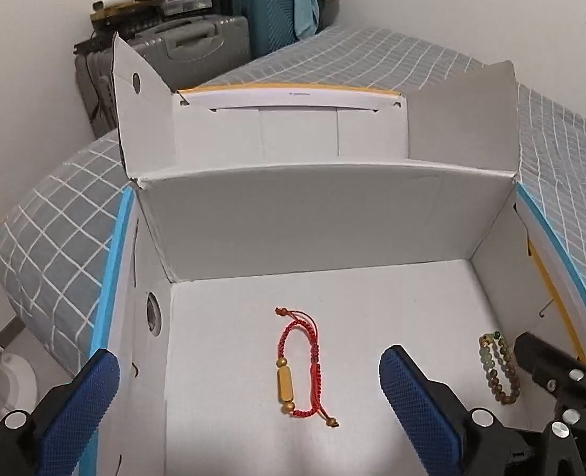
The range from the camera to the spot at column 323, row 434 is 208 mm.
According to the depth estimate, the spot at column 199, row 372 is 233 mm from the camera.
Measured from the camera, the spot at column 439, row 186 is 252 mm away.
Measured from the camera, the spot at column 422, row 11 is 921 mm away.
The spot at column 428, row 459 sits 70 mm from the camera.
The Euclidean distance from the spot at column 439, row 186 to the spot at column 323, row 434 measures 217 mm.
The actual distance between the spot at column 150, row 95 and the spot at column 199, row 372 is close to 260 mm.
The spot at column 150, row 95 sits 274 mm from the camera.
